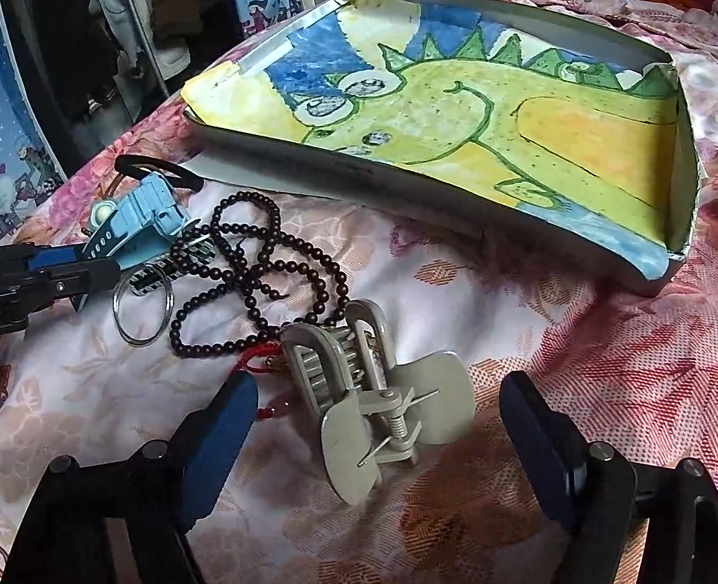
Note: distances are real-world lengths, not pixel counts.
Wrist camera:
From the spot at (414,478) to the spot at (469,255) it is 4 in.
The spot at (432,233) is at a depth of 7 in.
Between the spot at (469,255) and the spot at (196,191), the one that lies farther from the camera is the spot at (196,191).
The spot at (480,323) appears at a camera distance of 6 in.
